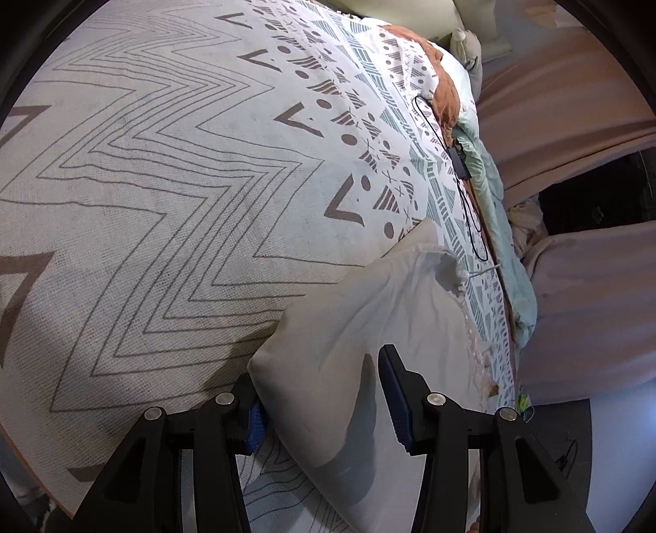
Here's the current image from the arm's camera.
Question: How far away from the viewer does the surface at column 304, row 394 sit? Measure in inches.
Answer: The estimated depth of the surface at column 304, row 394 from the camera is 3.5 in.

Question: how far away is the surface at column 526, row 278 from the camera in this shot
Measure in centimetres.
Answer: In camera coordinates, the surface at column 526, row 278 has a depth of 109.1 cm.

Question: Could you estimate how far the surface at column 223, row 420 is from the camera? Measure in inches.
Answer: The distance between the lens and the surface at column 223, row 420 is 2.6 in.

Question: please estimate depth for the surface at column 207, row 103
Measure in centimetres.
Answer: The camera sees the surface at column 207, row 103 at a depth of 10.3 cm.

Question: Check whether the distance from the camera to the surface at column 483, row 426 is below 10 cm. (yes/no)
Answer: Yes

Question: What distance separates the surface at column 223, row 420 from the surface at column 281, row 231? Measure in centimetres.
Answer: Straight-line distance, the surface at column 223, row 420 to the surface at column 281, row 231: 9.1 cm.

